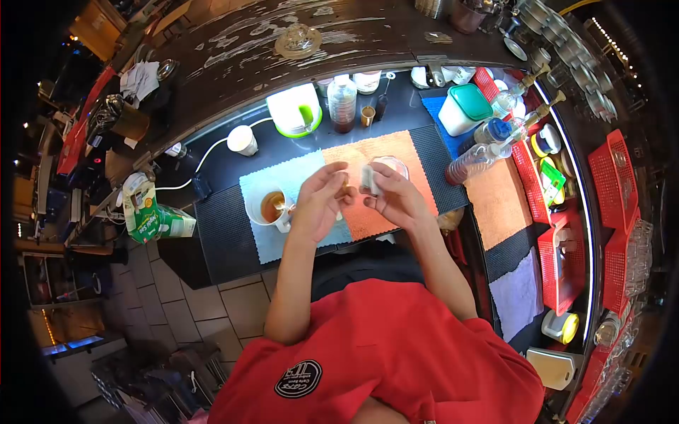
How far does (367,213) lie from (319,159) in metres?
0.220

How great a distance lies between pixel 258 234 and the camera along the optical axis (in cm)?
62.7

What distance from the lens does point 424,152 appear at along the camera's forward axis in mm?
660

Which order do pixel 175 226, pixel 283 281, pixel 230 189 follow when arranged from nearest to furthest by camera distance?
pixel 283 281, pixel 175 226, pixel 230 189

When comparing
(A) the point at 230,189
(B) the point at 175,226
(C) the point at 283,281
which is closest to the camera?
(C) the point at 283,281

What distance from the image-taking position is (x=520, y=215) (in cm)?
63.8

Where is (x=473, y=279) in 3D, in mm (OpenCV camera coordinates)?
(604, 309, 867)

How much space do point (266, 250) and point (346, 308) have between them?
0.375 m

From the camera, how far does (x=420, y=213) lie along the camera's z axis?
0.363 m

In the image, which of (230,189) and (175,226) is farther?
(230,189)

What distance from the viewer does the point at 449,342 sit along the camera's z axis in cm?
24.0

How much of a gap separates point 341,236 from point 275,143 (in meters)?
0.404

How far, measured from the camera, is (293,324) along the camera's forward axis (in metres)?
0.337

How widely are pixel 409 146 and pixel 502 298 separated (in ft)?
2.149

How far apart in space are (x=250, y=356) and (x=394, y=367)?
232mm

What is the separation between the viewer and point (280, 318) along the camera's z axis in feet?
1.109

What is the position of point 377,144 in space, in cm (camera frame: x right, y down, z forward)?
(10.0, -21.7, 65.1)

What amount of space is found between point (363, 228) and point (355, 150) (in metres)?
0.241

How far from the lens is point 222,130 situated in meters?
0.754

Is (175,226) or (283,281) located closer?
(283,281)

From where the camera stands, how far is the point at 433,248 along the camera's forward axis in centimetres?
37.0

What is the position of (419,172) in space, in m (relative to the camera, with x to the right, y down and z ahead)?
(0.229, -0.131, 0.646)

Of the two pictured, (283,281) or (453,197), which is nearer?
(283,281)
